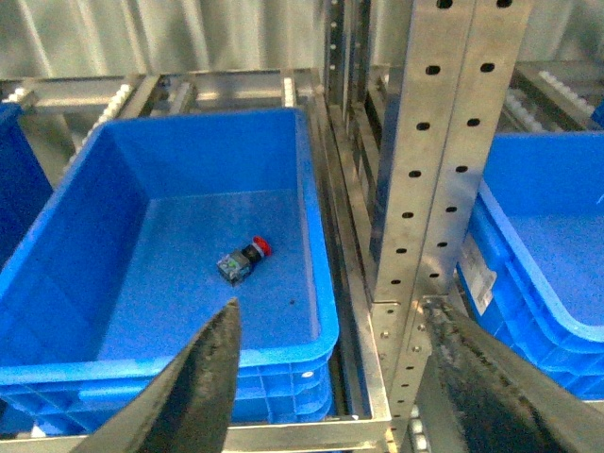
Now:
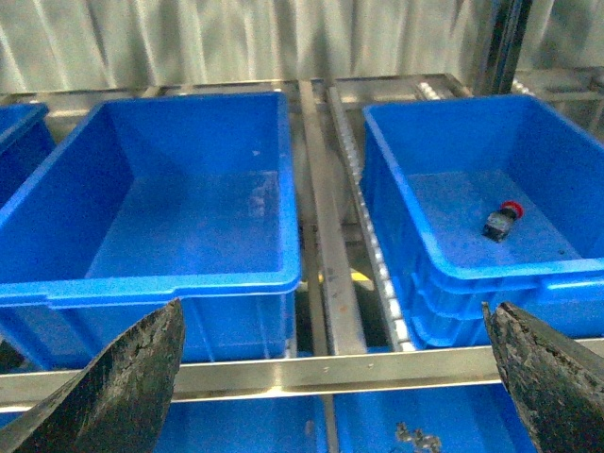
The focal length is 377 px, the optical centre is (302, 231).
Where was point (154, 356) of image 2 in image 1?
on the gripper
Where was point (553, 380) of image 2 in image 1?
on the gripper
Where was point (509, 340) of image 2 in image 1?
on the gripper
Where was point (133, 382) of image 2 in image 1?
on the gripper
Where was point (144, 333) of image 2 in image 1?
on the gripper
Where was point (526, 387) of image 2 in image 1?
on the gripper
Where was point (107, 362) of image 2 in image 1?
on the gripper
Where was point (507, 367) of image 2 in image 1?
on the gripper
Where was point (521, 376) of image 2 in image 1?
on the gripper
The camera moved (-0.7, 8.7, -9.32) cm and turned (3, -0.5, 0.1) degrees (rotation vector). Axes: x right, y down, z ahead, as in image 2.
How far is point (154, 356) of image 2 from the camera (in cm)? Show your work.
Same point in image 1: it moves with the camera, so can't triangulate
Estimated depth ≈ 8.3 cm
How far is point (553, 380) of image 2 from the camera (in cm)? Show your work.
Same point in image 1: it moves with the camera, so can't triangulate
Estimated depth ≈ 7.7 cm
